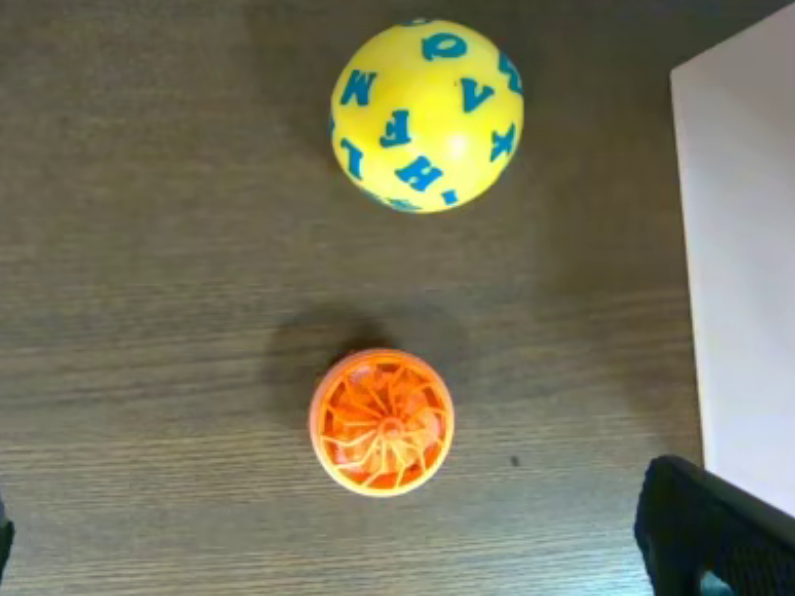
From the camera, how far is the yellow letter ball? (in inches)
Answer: 8.1 in
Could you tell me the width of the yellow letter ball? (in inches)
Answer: 2.5 in
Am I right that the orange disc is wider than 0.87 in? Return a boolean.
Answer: True
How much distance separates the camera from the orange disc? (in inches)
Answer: 9.2 in
